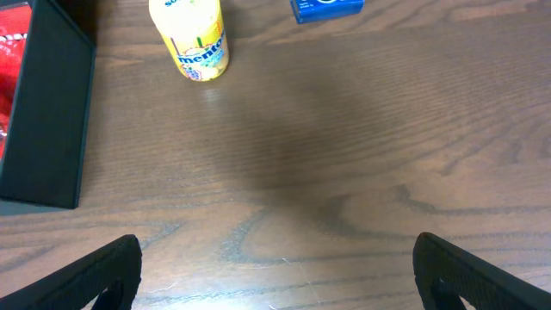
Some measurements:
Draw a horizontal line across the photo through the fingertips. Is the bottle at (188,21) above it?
Yes.
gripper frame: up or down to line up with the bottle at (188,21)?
Move the gripper up.
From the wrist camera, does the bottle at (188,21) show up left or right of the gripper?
That's left.
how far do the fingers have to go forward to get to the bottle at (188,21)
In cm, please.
Still 16.9 centimetres.
